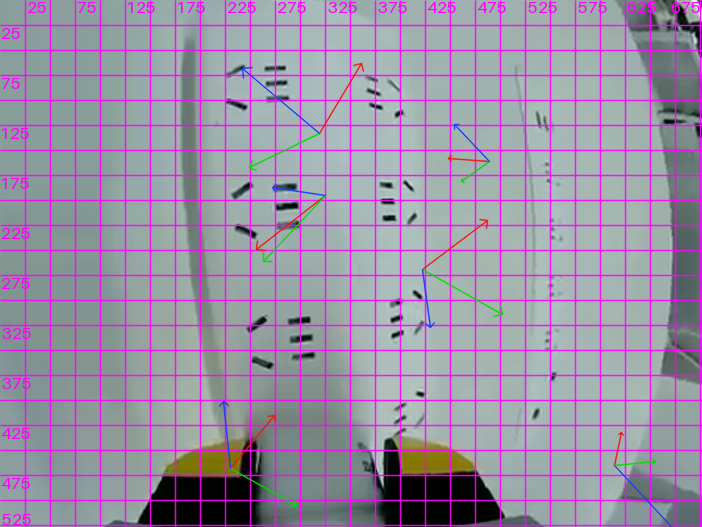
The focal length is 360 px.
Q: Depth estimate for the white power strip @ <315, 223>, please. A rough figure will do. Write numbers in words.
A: Twelve centimetres
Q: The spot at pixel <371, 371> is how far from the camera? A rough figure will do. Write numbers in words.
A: Fourteen centimetres
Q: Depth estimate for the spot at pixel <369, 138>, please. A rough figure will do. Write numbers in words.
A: Thirteen centimetres
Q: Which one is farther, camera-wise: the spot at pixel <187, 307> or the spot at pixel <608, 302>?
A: The spot at pixel <608, 302>
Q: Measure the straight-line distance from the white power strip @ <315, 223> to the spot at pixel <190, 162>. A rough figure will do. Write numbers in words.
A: Six centimetres
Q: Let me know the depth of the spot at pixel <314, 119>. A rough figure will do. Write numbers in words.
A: Twelve centimetres
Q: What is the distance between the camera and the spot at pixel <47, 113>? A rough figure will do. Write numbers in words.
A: Ten centimetres
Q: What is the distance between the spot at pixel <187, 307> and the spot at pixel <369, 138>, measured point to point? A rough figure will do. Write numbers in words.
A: Ten centimetres
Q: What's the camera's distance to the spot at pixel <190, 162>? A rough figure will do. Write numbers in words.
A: Thirteen centimetres
